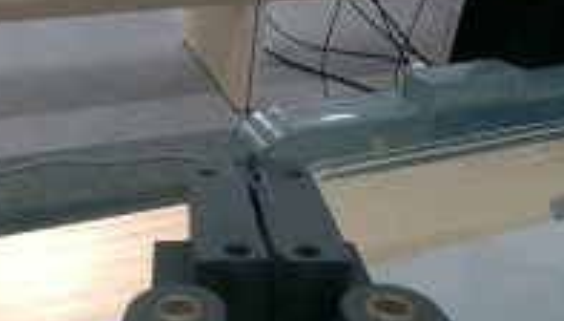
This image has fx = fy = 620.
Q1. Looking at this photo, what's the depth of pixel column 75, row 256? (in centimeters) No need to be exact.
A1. Looks like 33cm.

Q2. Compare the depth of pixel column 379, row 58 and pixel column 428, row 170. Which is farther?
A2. Pixel column 379, row 58 is more distant.

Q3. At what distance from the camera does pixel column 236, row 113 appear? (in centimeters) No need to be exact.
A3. It's roughly 179cm from the lens.

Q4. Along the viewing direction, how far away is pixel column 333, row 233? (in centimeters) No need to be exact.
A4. Close to 9cm.

